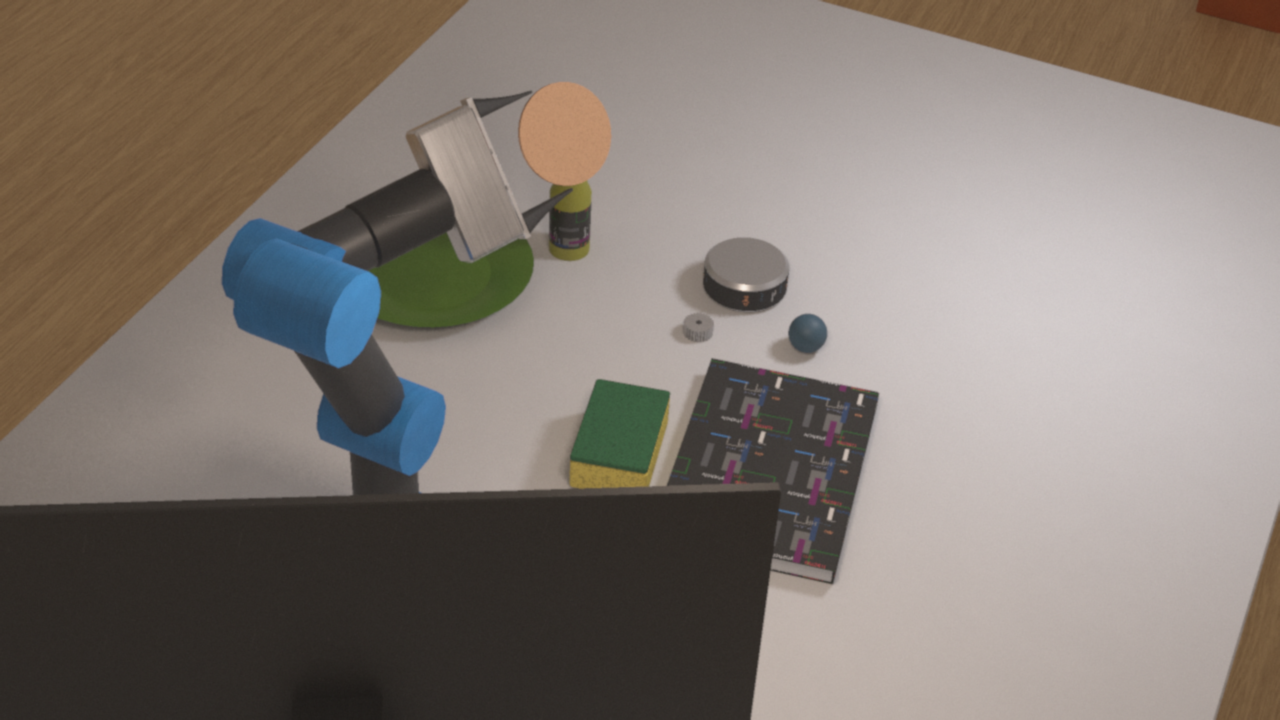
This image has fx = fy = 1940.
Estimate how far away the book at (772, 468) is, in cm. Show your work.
Real size ≈ 16.3 cm
Opposite edges: (680, 446), (856, 489)
Size in pixels = √((856 − 680)² + (489 − 446)²) = 181 px
Depth = focal length × real size / size in pixels = 1940 × 16.3 / 181 = 174.7 cm
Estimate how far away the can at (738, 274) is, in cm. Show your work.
Real size ≈ 8.3 cm
Opposite edges: (704, 274), (788, 274)
Size in pixels = 788 − 704 = 84 px
Depth = focal length × real size / size in pixels = 1940 × 8.3 / 84 = 191.7 cm
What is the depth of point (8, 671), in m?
1.152
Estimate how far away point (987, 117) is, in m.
2.212
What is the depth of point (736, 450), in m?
1.755
